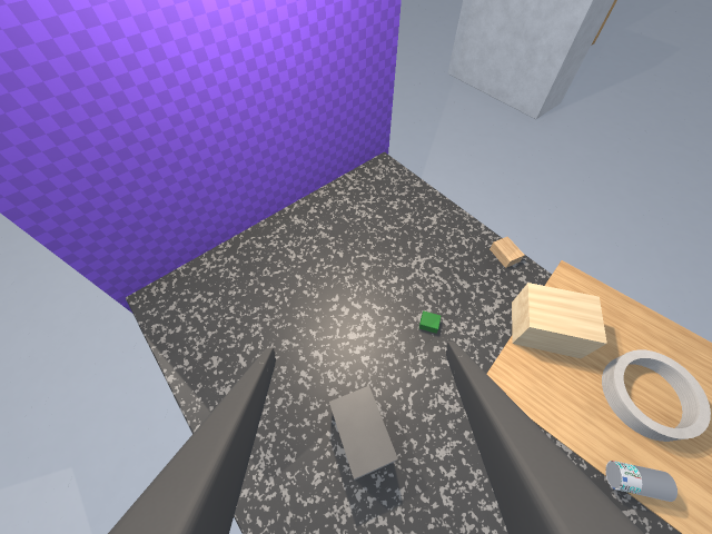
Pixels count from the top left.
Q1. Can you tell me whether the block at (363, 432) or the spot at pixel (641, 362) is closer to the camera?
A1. the block at (363, 432)

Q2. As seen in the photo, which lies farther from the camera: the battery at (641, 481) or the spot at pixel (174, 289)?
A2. the spot at pixel (174, 289)

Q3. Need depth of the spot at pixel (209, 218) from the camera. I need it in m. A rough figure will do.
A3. 0.48 m

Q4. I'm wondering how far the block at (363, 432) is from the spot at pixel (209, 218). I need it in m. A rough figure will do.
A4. 0.36 m

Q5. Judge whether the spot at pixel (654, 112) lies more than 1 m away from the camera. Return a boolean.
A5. true

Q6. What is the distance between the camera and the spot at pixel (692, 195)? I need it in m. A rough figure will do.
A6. 1.65 m

